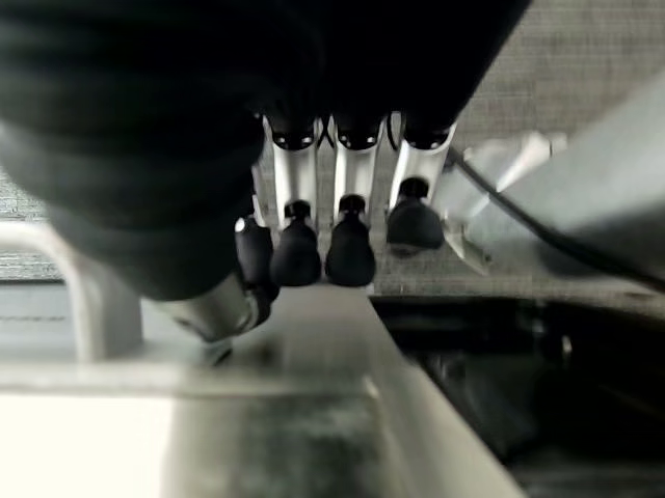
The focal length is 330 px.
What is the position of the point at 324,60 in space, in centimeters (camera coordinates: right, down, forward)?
(0.2, -4.6, 7.3)

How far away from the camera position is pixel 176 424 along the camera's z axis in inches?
4.40

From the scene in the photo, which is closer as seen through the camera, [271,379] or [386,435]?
[386,435]

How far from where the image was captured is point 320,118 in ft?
0.389

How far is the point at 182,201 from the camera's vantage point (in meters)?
0.067

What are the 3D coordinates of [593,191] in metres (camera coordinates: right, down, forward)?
(0.142, -0.038, 0.168)

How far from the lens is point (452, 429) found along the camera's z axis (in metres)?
0.086

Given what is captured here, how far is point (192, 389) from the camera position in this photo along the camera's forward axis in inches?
4.94

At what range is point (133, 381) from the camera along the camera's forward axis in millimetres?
130

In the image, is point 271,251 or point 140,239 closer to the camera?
point 140,239

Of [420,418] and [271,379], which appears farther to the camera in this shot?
[271,379]

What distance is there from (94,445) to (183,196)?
0.305 feet

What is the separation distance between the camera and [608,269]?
0.181 meters

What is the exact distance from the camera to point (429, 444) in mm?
82

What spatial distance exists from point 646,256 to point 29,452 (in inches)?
10.26

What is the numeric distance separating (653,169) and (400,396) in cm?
14.4

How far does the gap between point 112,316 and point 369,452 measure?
0.376 feet

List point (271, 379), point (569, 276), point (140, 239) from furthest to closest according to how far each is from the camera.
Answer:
point (569, 276) → point (271, 379) → point (140, 239)

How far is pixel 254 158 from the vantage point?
7.1 centimetres

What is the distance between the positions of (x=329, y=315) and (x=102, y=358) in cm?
10.2

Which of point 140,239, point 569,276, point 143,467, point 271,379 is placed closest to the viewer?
point 140,239

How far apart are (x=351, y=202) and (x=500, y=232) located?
16.2cm

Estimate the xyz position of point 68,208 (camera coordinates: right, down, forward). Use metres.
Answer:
(-0.049, -0.011, 0.065)
